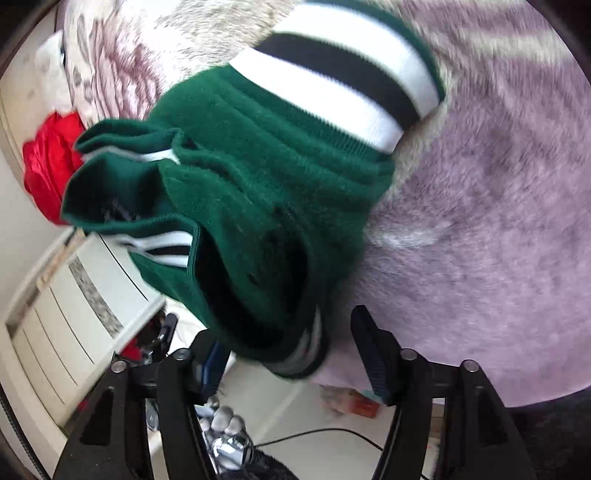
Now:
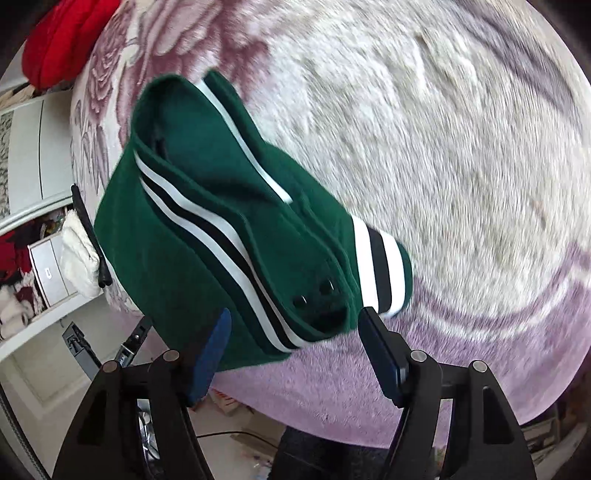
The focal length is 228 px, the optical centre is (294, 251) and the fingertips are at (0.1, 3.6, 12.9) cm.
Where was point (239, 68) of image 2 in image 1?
[143, 71]
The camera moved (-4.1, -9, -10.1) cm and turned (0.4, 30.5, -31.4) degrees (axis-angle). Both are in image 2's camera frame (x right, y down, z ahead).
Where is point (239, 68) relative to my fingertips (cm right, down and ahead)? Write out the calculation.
In image 1: (143, 71)
Lens distortion: too large to triangulate
Depth ≈ 18.1 cm
Right of the camera ≈ -5.8 cm
Down from the camera ≈ -19.6 cm
From the fingertips = (right, down, depth) - fingertips = (-5.8, -19.6, 18.1) - (0.1, 3.6, 12.9) = (-5.9, -23.2, 5.2) cm
Is that point where the fingertips would close? no
